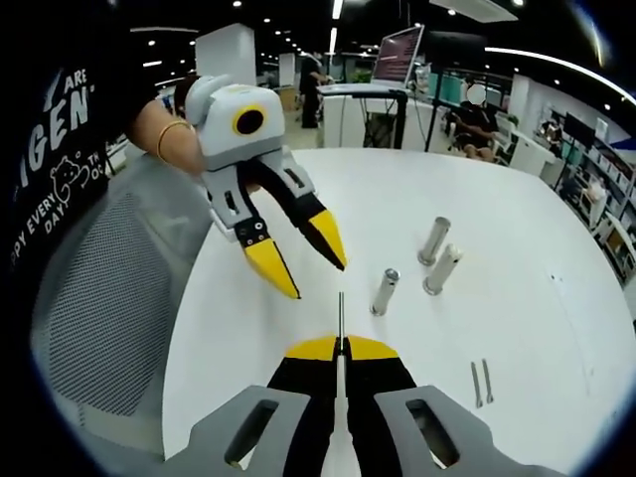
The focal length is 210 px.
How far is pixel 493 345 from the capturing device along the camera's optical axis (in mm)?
163

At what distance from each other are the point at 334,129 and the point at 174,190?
186.7 centimetres

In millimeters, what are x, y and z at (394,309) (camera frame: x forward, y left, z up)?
(208, -66, -72)

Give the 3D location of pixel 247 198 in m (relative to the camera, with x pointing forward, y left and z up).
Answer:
(0.157, 0.067, 0.035)

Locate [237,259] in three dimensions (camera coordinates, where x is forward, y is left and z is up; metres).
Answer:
(0.255, 0.124, -0.023)

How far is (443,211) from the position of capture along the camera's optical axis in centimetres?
33.3

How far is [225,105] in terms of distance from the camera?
112 mm

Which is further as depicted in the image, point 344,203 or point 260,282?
point 344,203

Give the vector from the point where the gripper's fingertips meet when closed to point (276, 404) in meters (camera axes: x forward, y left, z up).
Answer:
(-0.077, 0.021, 0.012)

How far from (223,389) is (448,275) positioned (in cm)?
25.2

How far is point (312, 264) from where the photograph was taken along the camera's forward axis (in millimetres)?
251

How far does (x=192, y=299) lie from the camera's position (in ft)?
0.682

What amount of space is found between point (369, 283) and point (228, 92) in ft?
0.763

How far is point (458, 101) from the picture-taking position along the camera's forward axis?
1191 mm

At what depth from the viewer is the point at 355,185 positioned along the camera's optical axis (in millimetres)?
386

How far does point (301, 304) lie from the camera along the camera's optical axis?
21.3cm

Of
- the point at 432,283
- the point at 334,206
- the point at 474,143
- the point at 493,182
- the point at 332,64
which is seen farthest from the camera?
the point at 332,64

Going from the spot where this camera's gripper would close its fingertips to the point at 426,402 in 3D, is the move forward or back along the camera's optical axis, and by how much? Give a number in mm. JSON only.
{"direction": "back", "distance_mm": 81}

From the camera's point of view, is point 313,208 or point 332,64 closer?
point 313,208

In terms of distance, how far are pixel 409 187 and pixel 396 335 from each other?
0.297m

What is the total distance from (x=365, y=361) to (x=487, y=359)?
0.189 meters

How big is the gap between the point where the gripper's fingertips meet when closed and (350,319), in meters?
0.079

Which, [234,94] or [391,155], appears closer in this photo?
[234,94]

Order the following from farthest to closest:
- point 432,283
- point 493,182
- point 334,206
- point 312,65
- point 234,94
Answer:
point 312,65 > point 493,182 > point 334,206 > point 432,283 > point 234,94

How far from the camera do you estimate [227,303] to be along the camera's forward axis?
0.209m

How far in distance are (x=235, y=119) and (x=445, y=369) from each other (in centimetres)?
28.3

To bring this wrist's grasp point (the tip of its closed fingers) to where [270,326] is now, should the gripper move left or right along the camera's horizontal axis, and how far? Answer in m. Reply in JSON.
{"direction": "left", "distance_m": 0.065}
